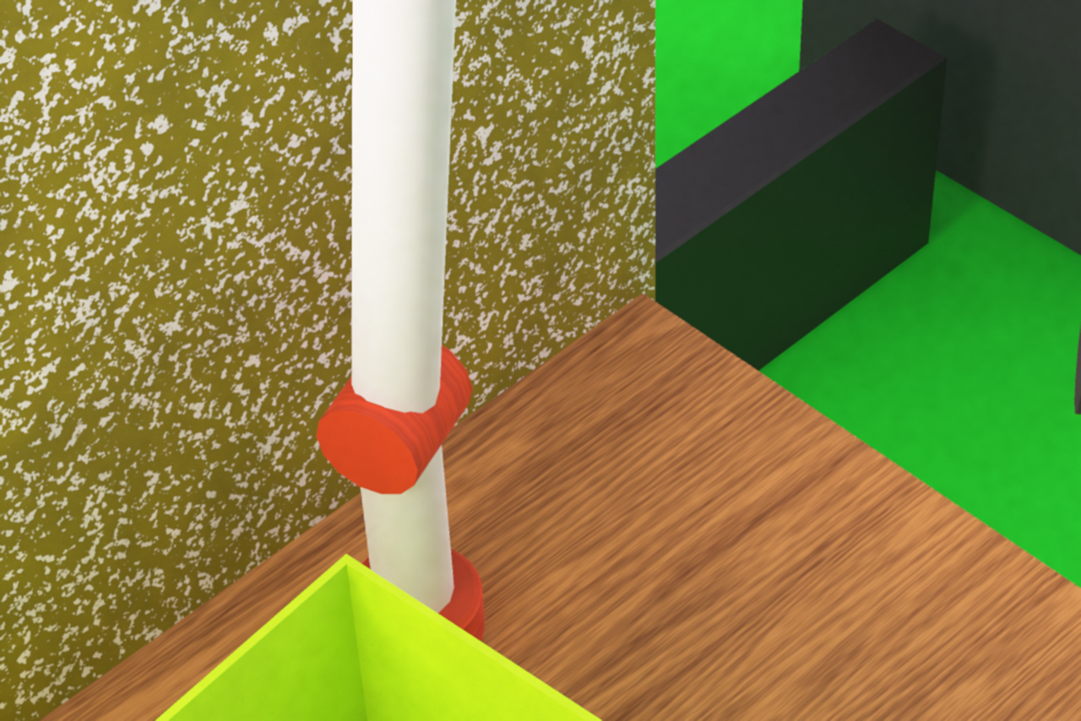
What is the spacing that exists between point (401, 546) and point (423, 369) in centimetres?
13.0

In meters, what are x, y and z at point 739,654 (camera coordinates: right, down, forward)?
(0.108, 0.160, 1.402)

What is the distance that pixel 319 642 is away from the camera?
124.8cm

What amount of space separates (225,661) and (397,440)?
0.14m

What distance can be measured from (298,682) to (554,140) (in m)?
0.37

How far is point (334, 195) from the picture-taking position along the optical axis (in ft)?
4.39

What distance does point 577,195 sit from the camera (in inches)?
58.97

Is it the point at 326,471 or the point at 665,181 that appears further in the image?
the point at 665,181

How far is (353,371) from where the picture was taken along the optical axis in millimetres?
1269

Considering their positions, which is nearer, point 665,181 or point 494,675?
point 494,675

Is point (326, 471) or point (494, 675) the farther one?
point (326, 471)

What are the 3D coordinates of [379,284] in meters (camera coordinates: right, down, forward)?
(-0.075, -0.036, 1.201)

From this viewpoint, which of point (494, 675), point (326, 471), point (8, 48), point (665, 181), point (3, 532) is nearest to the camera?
point (8, 48)

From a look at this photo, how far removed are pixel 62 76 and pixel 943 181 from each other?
177.9 cm

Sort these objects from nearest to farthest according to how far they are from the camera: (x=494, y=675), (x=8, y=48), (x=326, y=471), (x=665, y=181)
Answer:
1. (x=8, y=48)
2. (x=494, y=675)
3. (x=326, y=471)
4. (x=665, y=181)

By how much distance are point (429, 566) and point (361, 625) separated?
0.10m

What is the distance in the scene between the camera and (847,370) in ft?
8.57

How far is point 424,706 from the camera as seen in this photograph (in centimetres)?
126.8

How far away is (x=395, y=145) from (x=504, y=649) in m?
0.38

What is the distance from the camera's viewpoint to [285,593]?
4.734 ft

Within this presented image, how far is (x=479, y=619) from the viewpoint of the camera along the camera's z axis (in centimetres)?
139.7

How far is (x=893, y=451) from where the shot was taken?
2531mm

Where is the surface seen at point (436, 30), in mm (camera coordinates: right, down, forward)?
(-44, -140, 1092)
